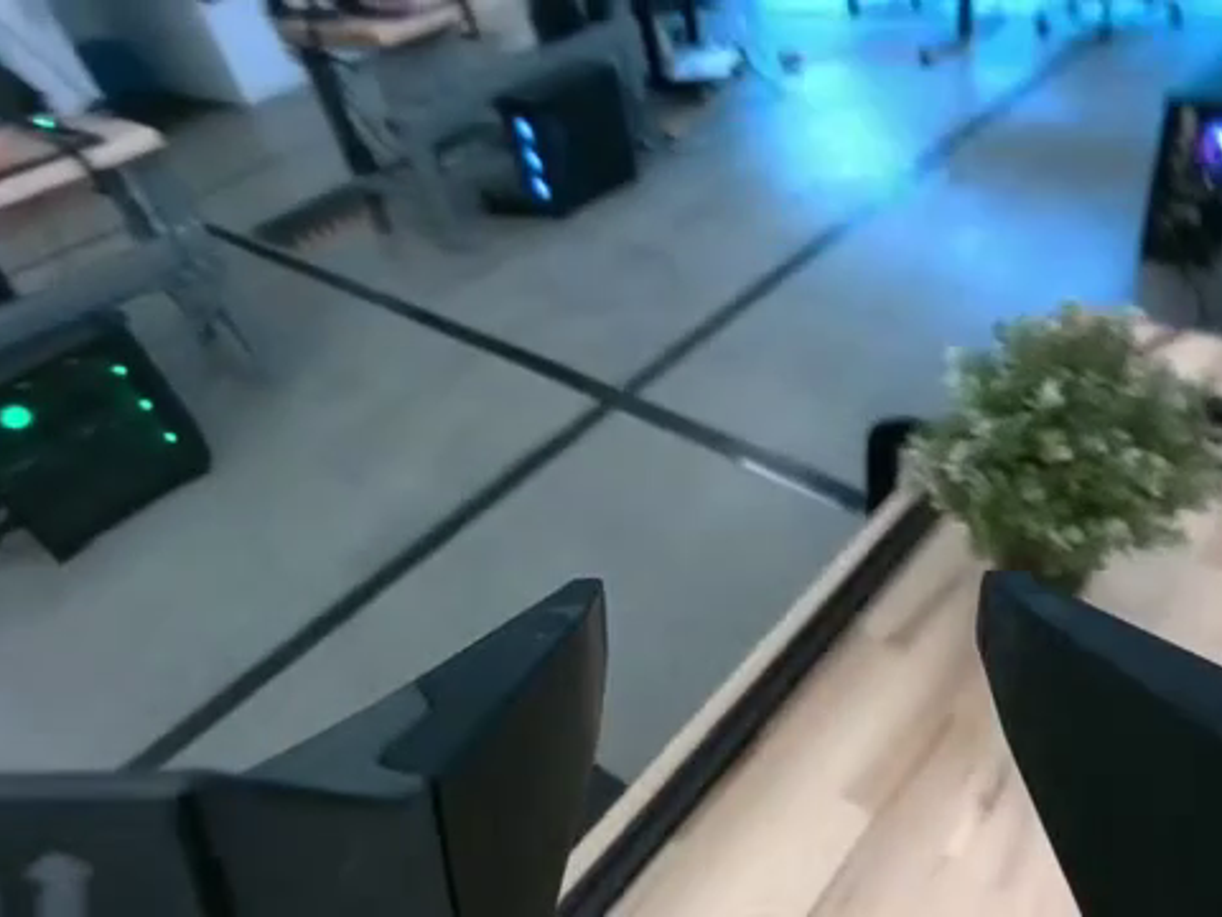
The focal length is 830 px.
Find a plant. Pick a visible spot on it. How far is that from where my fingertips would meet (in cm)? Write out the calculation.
Where the fingertips would meet: at (790, 611), depth ≈ 11.0 cm
Plant: at (1070, 459), depth ≈ 48.6 cm
Forward = object depth − fingertip depth = 48.6 − 11.0 = 37.6 cm
Right of the fingertips ≈ 20.1 cm
Down from the fingertips ≈ -2.3 cm
Straight-line distance = √(forward² + right² + down²) = √(37.6² + 20.1² + (-2.3)²) = 42.7 cm
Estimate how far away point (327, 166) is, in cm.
432.8
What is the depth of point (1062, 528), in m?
0.494
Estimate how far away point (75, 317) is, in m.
2.203
